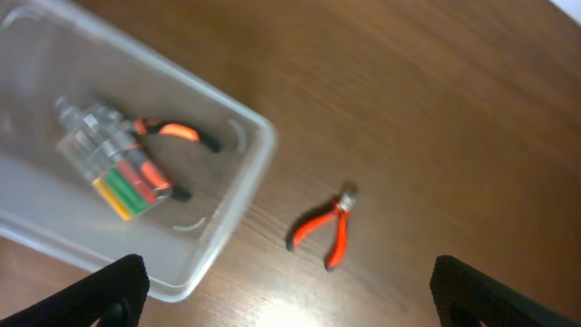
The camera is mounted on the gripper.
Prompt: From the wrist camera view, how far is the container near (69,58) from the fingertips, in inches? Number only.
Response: 13.9

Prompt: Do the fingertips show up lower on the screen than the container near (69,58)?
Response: yes

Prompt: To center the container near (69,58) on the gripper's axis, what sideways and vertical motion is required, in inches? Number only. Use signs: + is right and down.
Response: -9.3, -1.7

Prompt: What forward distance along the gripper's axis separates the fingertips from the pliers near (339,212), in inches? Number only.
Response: 9.3

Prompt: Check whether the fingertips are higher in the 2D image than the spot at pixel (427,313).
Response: yes

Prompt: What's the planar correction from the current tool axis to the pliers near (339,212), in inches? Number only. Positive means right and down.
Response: 2.5, 5.4

